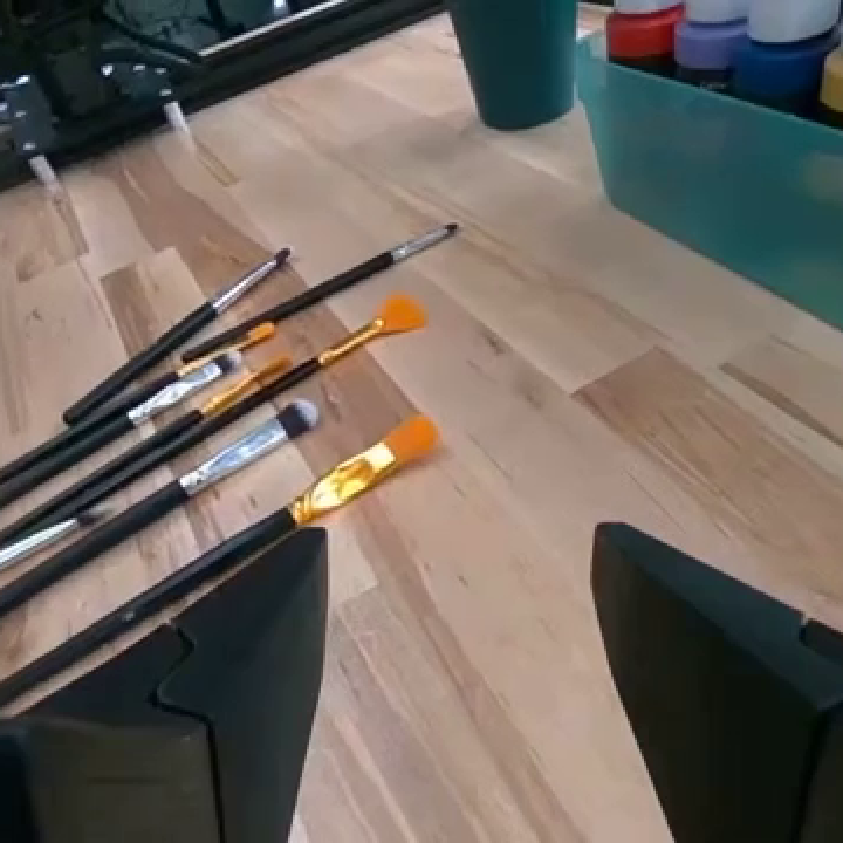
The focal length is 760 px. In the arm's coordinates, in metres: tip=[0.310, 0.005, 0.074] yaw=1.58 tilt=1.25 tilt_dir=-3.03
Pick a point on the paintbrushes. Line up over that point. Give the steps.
Paintbrushes: at (158, 446)
Going straight down, the gripper lands at: (566, 804)
Gap right in the image ~ -0.130 m
Gap up in the image ~ 0.143 m
Image right, in the arm's axes = (cos(yaw), sin(yaw)) = (cos(1.58), sin(1.58)) = (-0.009, 1.000)
Image up, in the arm's axes = (-sin(yaw), cos(yaw)) = (-1.000, -0.009)
Move = gap right * image right + gap up * image up = -0.130 * (-0.009, 1.000) + 0.143 * (-1.000, -0.009) = (-0.142, -0.131) m
New position = tip + move = (0.310, 0.005) + (-0.142, -0.131) = (0.168, -0.126) m
Length of the move = sqrt((-0.142)**2 + (-0.131)**2) = 0.193 m
Lined up before the move (within 0.02 m)? 0.193 >= 0.02, so no
